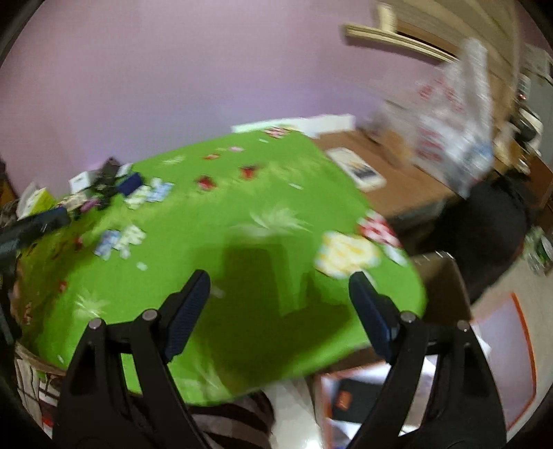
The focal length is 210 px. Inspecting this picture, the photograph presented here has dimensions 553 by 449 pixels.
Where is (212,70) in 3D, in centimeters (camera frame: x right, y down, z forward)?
(-13.9, -29.8, 34.9)

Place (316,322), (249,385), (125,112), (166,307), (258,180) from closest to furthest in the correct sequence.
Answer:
(166,307) < (249,385) < (316,322) < (258,180) < (125,112)

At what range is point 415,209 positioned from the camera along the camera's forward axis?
30.9 cm

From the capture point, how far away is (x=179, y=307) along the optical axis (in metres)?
0.077

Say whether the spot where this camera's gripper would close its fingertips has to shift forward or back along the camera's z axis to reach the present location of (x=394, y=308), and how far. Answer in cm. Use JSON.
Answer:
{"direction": "back", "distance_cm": 5.4}

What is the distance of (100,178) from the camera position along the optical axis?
1.037 ft

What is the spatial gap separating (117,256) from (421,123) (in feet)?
1.945

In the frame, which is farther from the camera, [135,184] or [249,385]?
[135,184]

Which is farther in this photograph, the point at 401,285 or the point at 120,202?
the point at 120,202

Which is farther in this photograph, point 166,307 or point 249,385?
point 249,385

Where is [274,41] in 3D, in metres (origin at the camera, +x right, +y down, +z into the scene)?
(-0.012, -0.364, 0.335)

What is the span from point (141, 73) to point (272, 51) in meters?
0.283

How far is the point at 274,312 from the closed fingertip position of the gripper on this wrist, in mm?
63

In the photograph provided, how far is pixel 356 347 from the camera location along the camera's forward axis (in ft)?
0.506

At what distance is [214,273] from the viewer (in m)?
0.201

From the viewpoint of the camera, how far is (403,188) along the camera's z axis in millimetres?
341

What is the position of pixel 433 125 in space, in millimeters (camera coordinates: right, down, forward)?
(325, -191, 335)

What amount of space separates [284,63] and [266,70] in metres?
0.045

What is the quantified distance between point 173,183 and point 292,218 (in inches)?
8.63

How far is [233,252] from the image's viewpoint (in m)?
0.219

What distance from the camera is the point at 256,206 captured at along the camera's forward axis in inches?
10.54

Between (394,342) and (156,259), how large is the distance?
0.244 m

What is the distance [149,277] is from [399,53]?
72.9 cm

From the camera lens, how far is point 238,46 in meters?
0.326

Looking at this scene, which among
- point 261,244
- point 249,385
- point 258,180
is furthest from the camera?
point 258,180

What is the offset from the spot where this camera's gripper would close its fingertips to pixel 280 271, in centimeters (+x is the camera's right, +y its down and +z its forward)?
(-0.1, 1.8, 7.0)

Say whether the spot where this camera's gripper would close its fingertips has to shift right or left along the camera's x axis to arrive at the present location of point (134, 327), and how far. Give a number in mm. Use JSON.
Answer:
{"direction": "left", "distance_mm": 57}
